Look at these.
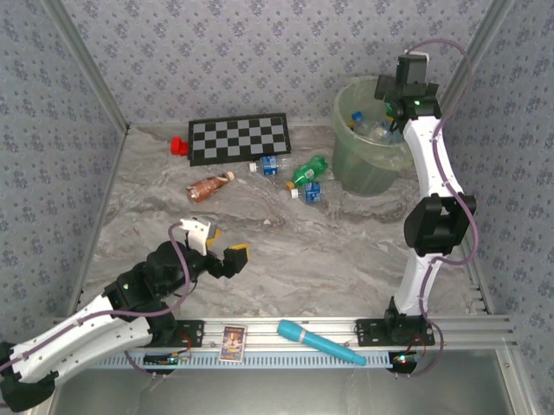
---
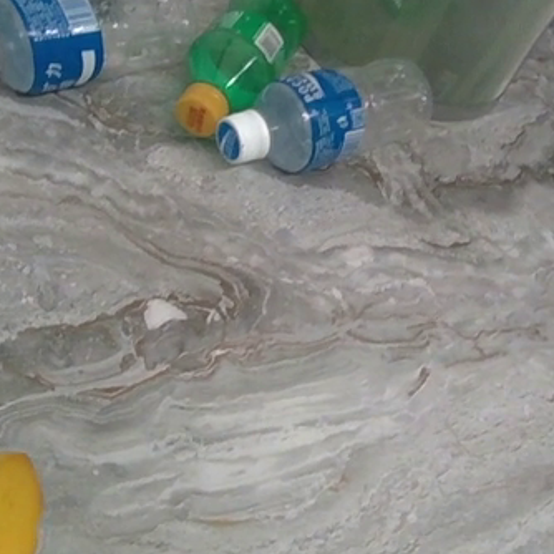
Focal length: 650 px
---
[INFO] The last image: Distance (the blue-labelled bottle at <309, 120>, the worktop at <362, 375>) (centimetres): 16.0
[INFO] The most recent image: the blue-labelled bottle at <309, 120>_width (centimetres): 6.0
